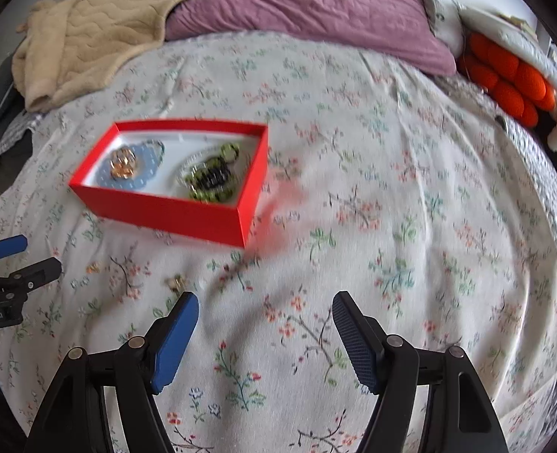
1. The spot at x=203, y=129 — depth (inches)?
~7.7 inches.
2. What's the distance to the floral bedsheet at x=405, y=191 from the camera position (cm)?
~21.6 centimetres.
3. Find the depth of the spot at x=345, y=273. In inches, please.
~6.7 inches.
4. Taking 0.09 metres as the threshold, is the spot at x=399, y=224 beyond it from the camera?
Yes.
